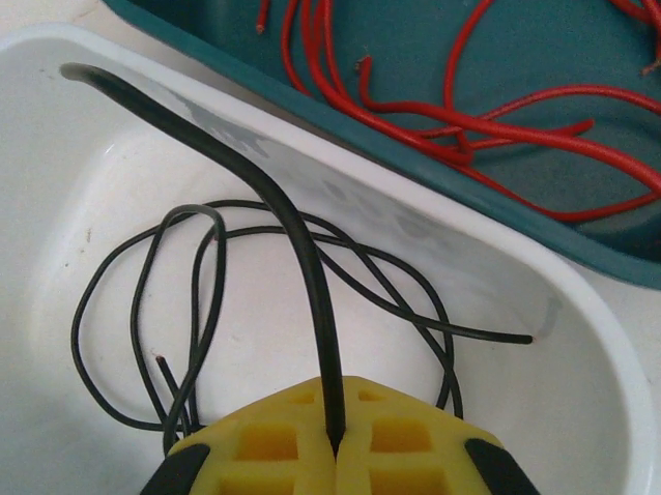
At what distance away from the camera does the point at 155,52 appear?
20.0cm

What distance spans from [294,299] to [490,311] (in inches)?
3.02

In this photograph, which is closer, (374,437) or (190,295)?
(374,437)

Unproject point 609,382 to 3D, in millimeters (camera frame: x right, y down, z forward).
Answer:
(62, 30, 89)

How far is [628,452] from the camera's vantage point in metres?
0.086

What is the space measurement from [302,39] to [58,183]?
5.16 inches

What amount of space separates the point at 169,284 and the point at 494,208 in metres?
0.148

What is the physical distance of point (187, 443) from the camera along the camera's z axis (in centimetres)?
6.4

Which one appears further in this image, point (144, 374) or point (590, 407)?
point (144, 374)

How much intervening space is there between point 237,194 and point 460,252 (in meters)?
0.103

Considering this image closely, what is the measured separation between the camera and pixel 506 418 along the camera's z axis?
0.473 ft

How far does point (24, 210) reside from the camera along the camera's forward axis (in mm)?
184

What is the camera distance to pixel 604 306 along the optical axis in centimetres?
8.8

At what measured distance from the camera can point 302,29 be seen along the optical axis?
0.567ft

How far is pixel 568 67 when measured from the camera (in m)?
0.149

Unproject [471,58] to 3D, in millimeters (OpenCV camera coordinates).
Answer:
(55, -74, 158)

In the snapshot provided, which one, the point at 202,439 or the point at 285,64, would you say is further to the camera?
the point at 285,64
